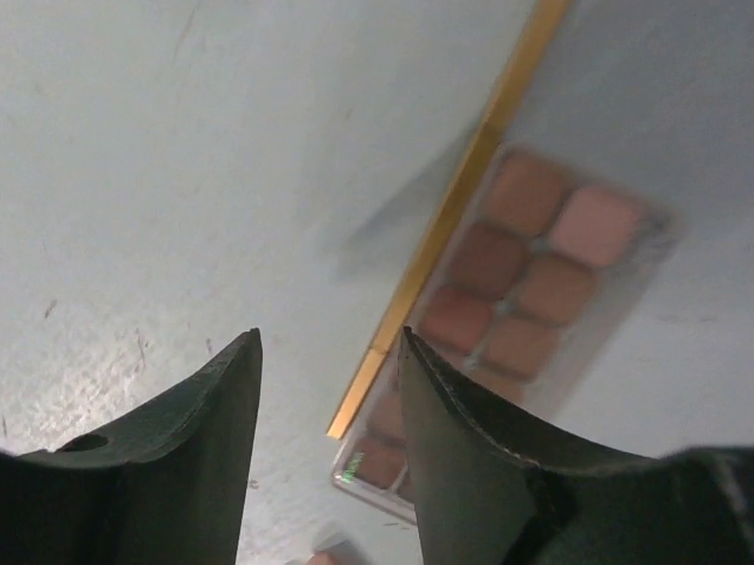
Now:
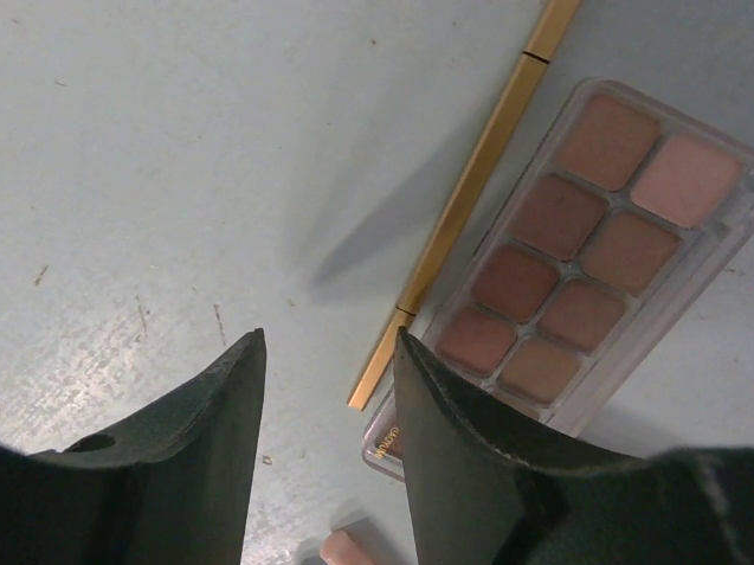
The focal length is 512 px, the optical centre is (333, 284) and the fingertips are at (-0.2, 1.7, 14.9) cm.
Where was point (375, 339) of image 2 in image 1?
[351, 374]
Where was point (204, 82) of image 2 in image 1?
[200, 143]
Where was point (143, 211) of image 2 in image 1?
[145, 253]
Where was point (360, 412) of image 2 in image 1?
[337, 441]
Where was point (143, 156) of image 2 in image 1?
[146, 205]
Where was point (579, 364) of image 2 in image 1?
[522, 391]
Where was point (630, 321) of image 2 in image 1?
[562, 350]
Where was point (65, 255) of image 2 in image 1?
[73, 291]
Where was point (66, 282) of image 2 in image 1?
[73, 316]
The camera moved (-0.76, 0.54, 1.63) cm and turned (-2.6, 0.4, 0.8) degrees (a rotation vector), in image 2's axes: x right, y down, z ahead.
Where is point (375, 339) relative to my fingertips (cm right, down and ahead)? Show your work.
In image 1: (351, 374)
Lens distortion: small
Corrected for the turn = (351, 374) rotated by (2.6, -0.4, -0.8) degrees = (348, 350)
Shift in x = 348 - 375 = -27 px
Pixels from centre = 348 - 333 = 15 px
Depth = (focal length × move right - pixels from centre × move ahead) / shift = (512 × (-0.76) - 15 × 1.63) / (-27) = (-389.12 - 24.45) / (-27) = -413.57 / (-27) = 15.3 cm
Right of the camera = (x - centre x) × depth / focal length = (375 - 333) × 15.3 / 512 = 1.3 cm
Down from the camera = (y - centre y) × depth / focal length = (339 - 284) × 15.3 / 512 = 1.6 cm
From the fingertips = (right, down, depth) - fingertips = (1.3, 1.6, 15.3) - (-0.2, 1.7, 14.9) = (1.5, -0.1, 0.4) cm
Between the fingers? yes
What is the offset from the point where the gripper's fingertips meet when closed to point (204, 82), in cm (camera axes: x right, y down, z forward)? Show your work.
In image 1: (200, 143)
Lens distortion: small
Corrected for the turn = (200, 143) rotated by (2.6, -0.4, -0.8) degrees = (192, 119)
Shift in y = 119 - 82 = 37 px
Pixels from centre = 119 - 284 = -165 px
Depth = (focal length × move down - pixels from centre × move ahead) / shift = (512 × 0.54 - (-165) × 1.63) / 37 = (276.48 - (-268.95)) / 37 = 545.43 / 37 = 14.7 cm
Right of the camera = (x - centre x) × depth / focal length = (204 - 333) × 14.7 / 512 = -3.7 cm
Down from the camera = (y - centre y) × depth / focal length = (82 - 284) × 14.7 / 512 = -5.8 cm
From the fingertips = (right, down, depth) - fingertips = (-3.7, -5.8, 14.7) - (-0.2, 1.7, 14.9) = (-3.5, -7.5, -0.2) cm
Between the fingers? no
